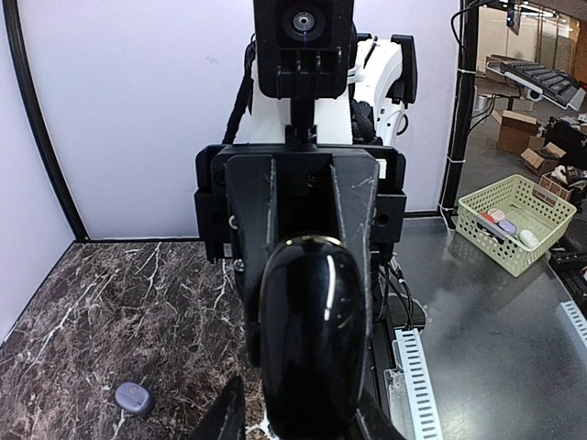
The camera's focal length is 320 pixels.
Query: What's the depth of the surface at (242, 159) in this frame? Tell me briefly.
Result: I'd estimate 5.0 inches.
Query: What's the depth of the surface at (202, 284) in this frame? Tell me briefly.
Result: I'd estimate 23.5 inches.
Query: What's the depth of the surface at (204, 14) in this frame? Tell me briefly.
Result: I'd estimate 19.8 inches.
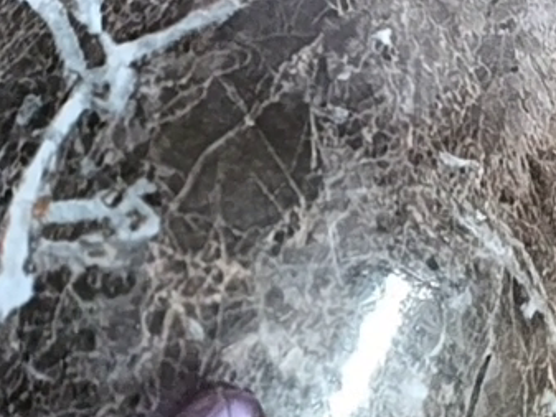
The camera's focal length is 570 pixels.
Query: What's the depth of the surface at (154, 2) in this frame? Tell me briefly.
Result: I'd estimate 4.1 inches.
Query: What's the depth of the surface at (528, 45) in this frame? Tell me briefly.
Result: I'd estimate 5.4 inches.
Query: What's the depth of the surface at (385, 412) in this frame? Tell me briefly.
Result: I'd estimate 4.5 inches.
